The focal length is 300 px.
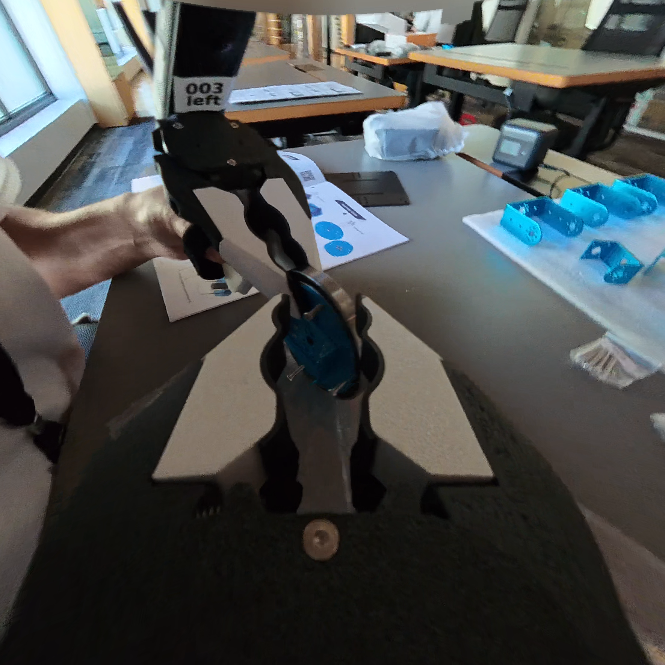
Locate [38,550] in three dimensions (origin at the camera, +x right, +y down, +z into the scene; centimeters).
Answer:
(-16.0, 11.8, 16.3)

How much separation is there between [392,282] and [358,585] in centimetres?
29.8

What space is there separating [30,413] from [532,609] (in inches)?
10.60

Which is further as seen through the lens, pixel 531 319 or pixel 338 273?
pixel 338 273

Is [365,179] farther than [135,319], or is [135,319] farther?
[365,179]

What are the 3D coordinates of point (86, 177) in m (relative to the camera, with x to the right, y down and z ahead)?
(-2.147, -1.357, 2.587)

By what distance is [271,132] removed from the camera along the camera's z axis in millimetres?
957

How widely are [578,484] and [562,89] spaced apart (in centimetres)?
170.7

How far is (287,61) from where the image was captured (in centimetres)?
170.3

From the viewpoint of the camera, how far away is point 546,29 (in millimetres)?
3665

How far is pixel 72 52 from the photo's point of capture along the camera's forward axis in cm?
316.5

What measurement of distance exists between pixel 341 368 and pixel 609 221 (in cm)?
43.7

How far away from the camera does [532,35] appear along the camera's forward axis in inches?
150.17

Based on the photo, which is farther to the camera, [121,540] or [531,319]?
[531,319]

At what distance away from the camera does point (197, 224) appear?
18.0 centimetres

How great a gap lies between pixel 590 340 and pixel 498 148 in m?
0.437

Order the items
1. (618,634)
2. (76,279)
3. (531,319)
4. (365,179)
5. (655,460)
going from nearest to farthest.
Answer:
(618,634)
(655,460)
(531,319)
(76,279)
(365,179)

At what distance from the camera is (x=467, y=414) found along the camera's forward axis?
0.077 meters

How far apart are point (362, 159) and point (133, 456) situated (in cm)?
63.3

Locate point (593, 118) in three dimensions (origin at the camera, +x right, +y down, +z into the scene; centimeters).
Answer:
(112.9, -93.0, 132.4)

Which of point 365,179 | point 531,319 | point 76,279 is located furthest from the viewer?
point 365,179

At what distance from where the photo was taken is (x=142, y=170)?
8.739 feet

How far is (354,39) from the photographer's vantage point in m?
3.218
